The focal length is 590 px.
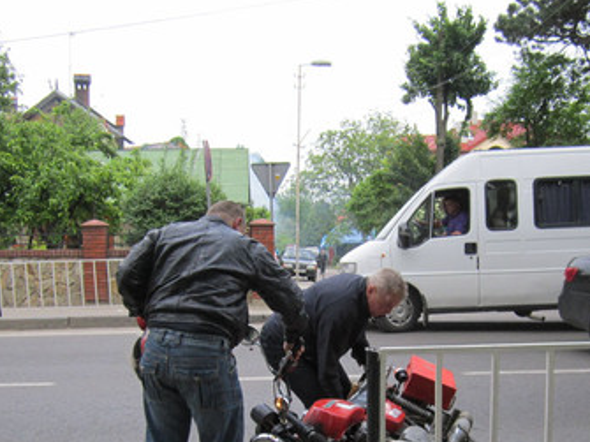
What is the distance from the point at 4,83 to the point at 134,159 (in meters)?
16.9

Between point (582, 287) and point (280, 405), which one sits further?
point (582, 287)

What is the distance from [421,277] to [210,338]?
6.37 m

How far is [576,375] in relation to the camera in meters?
5.45

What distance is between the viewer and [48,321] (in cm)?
987

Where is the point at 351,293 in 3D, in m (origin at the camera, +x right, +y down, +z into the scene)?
(0.32, 0.41, 3.30)

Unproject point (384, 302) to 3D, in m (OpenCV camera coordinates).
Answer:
(0.50, 0.45, 3.21)

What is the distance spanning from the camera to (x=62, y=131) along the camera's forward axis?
49.1ft

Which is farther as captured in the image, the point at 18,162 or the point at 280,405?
the point at 18,162

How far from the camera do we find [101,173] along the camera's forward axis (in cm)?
1385

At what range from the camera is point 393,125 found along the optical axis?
168ft

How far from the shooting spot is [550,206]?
8329 mm

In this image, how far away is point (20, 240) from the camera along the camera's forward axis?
47.8 ft

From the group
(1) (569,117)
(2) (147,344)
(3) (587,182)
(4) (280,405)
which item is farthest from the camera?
(1) (569,117)

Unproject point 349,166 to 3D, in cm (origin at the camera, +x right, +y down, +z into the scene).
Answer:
(510, -505, 5447)

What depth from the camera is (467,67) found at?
22.0m

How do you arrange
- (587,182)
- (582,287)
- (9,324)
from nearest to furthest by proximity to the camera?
(582,287)
(587,182)
(9,324)

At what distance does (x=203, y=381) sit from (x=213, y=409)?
0.47 feet

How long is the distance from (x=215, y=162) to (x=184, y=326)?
136 ft

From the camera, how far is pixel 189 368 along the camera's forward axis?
2.47 metres

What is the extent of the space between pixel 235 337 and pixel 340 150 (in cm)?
5285

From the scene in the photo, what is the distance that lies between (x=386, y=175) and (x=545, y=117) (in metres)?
9.94
